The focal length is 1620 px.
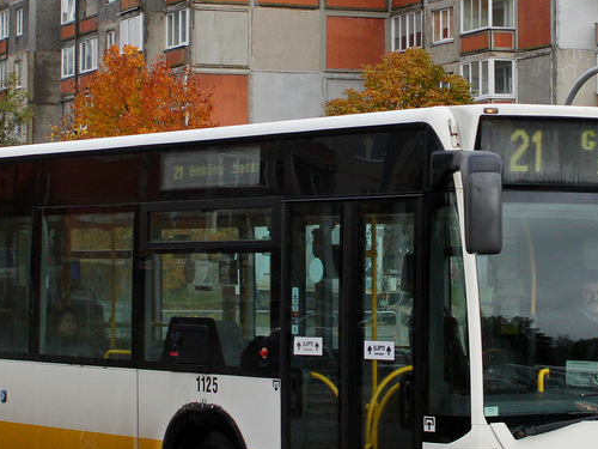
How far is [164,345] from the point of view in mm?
10881

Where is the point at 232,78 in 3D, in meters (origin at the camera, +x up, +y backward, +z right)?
(7.07, -78.24, -3.22)

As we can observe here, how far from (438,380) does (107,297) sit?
342 cm

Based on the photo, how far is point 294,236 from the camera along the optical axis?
390 inches

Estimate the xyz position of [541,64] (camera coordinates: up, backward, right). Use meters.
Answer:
(6.50, -65.72, 9.82)

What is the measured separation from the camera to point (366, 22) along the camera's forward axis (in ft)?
262

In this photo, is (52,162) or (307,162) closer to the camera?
(307,162)

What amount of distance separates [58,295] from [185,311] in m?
1.64

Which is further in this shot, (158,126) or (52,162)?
(158,126)

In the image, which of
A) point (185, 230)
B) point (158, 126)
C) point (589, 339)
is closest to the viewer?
point (589, 339)

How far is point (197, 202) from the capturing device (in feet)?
35.1

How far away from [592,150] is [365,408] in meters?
1.97

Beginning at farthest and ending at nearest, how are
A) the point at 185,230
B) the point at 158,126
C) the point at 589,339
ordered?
1. the point at 158,126
2. the point at 185,230
3. the point at 589,339

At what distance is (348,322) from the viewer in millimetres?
9421

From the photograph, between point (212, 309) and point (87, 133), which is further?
point (87, 133)

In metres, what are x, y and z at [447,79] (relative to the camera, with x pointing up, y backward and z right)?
(5.58, -62.41, 5.74)

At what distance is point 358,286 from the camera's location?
9.40 meters

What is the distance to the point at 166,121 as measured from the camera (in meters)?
65.6

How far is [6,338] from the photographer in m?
12.5

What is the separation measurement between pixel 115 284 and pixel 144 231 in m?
0.50

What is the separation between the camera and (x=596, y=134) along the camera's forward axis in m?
9.32

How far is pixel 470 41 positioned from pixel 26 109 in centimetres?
1906

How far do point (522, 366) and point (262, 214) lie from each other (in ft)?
6.99
